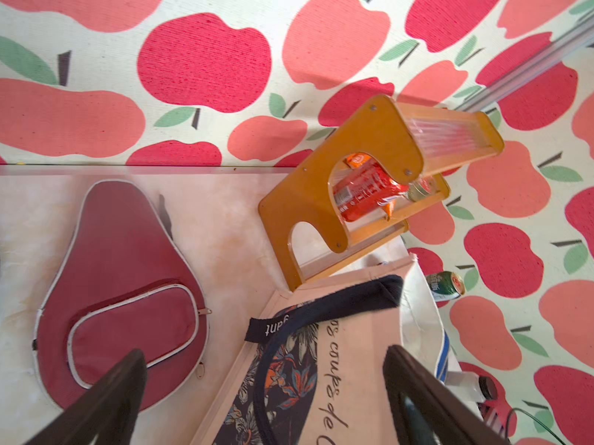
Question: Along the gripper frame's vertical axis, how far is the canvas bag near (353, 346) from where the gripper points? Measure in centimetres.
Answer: Down: 14 centimetres

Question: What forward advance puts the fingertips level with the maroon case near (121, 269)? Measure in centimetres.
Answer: 20 centimetres

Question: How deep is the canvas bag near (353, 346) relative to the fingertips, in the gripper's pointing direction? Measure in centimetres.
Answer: 11 centimetres

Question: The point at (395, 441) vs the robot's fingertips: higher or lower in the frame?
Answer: Lower

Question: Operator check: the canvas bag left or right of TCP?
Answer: Right

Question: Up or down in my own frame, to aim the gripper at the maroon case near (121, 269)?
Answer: Down

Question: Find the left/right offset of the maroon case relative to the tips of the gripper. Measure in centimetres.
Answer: Left: 19 centimetres

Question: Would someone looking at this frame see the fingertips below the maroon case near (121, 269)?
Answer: Yes

